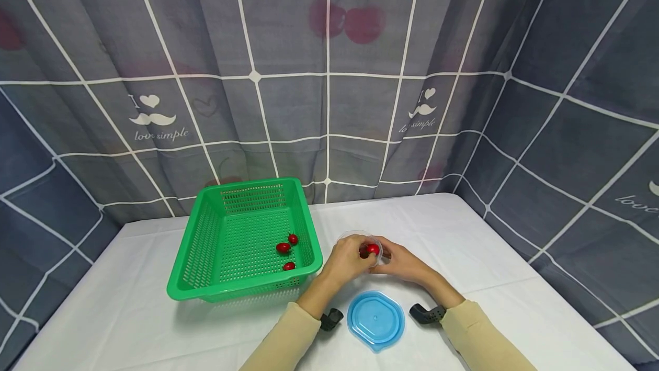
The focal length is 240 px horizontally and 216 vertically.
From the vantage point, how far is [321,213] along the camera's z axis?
2.333ft

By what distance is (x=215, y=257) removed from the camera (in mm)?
564

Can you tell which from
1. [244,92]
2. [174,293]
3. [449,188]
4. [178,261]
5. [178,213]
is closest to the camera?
[174,293]

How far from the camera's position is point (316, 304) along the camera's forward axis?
1.260 feet

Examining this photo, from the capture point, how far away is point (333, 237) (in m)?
0.645

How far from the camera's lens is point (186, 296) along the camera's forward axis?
392 millimetres

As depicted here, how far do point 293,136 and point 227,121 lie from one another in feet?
0.504

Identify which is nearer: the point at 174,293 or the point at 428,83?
the point at 174,293

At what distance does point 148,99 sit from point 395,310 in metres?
0.670

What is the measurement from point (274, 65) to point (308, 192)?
392 millimetres

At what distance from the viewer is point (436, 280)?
1.509 feet

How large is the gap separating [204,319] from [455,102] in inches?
29.94

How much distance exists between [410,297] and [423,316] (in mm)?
53

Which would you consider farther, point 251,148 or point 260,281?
point 251,148

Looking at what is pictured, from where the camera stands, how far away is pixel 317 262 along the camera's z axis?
1.479ft

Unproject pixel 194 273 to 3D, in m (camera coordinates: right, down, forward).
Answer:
(-0.261, 0.189, 0.467)

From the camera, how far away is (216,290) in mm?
398

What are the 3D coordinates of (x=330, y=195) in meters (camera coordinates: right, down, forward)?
(0.003, 0.037, 0.758)

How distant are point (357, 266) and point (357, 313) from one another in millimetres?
112

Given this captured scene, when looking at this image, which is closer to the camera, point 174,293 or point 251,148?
point 174,293

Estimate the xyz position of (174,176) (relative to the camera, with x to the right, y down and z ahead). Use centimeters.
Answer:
(-38.4, -2.3, 60.1)

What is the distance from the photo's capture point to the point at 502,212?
2.016 ft

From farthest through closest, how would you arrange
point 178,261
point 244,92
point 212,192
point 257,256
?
point 212,192 > point 257,256 > point 244,92 > point 178,261
